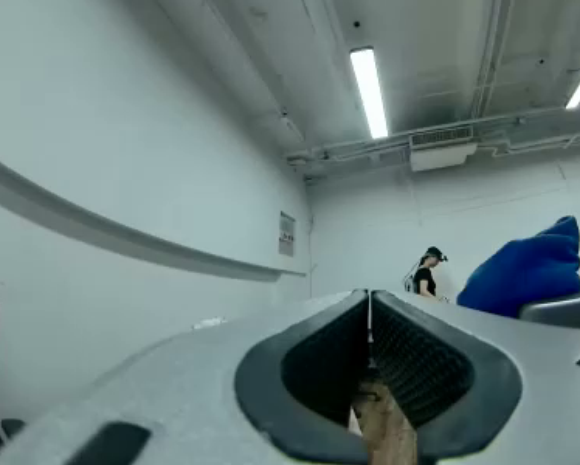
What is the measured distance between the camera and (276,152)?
3.146m

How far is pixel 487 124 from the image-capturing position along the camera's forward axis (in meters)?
2.299

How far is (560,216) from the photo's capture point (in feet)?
6.419

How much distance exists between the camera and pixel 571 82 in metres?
1.296

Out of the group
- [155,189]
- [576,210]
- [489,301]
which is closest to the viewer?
[489,301]

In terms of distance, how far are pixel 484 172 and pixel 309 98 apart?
284.5 centimetres

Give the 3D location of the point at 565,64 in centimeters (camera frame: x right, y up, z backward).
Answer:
(351.6, 208.3, -112.4)

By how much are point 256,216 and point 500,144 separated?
340.9cm

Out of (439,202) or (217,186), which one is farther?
(439,202)

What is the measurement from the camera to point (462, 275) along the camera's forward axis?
8.670 ft

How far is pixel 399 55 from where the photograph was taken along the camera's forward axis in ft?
5.882

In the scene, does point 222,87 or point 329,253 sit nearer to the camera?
point 222,87

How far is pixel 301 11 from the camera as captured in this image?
1493mm

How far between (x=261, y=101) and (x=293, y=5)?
1082 mm

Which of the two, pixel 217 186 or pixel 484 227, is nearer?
pixel 217 186

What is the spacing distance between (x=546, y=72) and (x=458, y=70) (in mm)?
1529

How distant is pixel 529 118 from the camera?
2.050 m

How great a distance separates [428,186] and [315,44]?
256.3 cm

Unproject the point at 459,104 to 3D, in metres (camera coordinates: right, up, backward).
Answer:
(2.220, 1.678, -2.248)

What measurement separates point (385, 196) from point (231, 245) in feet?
7.651

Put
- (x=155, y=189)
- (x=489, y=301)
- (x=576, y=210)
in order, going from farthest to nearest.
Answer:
(x=576, y=210), (x=155, y=189), (x=489, y=301)

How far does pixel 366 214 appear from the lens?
11.273ft

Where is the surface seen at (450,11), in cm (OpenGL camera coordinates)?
(135.5, 202.5, -118.1)
